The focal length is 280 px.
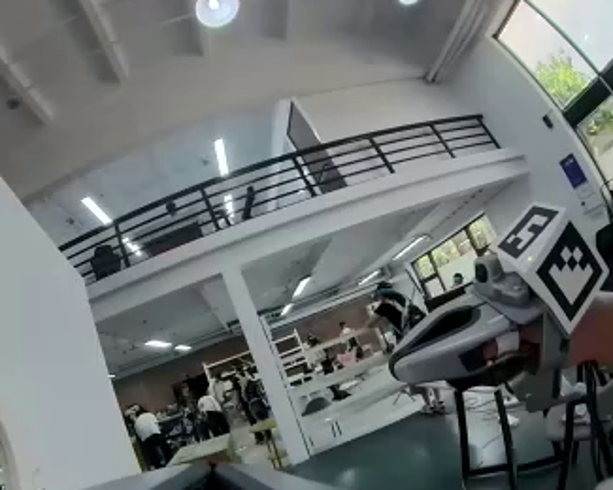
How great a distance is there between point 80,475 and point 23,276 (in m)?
0.763

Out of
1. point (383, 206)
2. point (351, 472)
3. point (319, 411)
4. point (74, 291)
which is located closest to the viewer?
point (74, 291)

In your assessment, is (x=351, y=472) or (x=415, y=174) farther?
(x=415, y=174)

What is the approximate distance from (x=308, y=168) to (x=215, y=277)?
6.738 ft

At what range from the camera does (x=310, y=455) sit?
268.8 cm

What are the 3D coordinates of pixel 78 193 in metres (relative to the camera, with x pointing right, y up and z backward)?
(-3.545, 1.097, -3.781)

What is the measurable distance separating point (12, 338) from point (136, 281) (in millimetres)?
2568

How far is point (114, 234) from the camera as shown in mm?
3161

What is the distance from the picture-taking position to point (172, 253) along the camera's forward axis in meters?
3.030

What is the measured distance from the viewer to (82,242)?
307.4cm

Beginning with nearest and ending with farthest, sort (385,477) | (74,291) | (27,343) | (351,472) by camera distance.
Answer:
(27,343)
(74,291)
(385,477)
(351,472)

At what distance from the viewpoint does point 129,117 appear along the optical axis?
12.235 feet

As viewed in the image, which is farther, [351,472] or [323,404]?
[323,404]

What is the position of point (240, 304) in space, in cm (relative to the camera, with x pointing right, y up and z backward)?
(-70.7, -63.9, -305.5)

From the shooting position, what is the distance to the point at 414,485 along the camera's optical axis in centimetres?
158.8

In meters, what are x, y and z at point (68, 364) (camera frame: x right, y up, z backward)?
(-0.895, -0.421, -0.764)

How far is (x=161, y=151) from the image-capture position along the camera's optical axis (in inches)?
166.60

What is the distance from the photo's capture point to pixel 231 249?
323.2 cm

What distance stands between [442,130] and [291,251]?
3.305m

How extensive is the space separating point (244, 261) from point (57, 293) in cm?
234.7

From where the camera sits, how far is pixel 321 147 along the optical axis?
4.225 meters

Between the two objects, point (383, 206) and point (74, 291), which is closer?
point (74, 291)

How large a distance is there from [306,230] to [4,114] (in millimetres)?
4506
